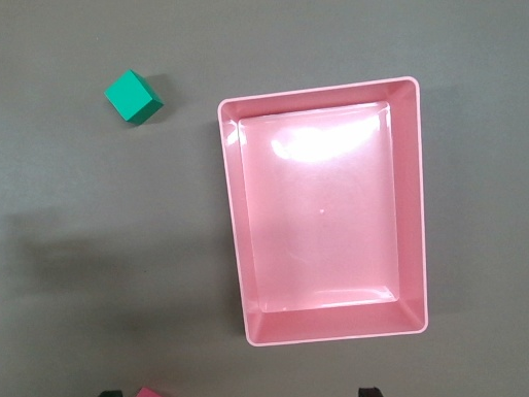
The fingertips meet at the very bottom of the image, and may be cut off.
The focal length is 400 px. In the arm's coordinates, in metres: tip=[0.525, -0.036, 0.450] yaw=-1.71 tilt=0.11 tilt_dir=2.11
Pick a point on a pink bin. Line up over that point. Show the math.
Pink bin: pixel (317, 334)
Going straight down, the gripper lands at: (283, 233)
Offset right in the picture ~ 0.049 m
Offset up in the picture ~ -0.128 m
Picture right, in the arm's axes = (cos(yaw), sin(yaw)) = (cos(-1.71), sin(-1.71)) = (-0.139, -0.990)
Picture up, in the arm's axes = (-sin(yaw), cos(yaw)) = (0.990, -0.139)
Move = offset right * picture right + offset up * picture up = 0.049 * (-0.139, -0.990) + (-0.128) * (0.990, -0.139) = (-0.134, -0.031) m
Target = tip + move = (0.525, -0.036) + (-0.134, -0.031) = (0.391, -0.067) m
Distance to move = sqrt((-0.134)**2 + (-0.031)**2) = 0.138 m
Lined up to begin with (within 0.02 m)? 0.138 >= 0.02, so no
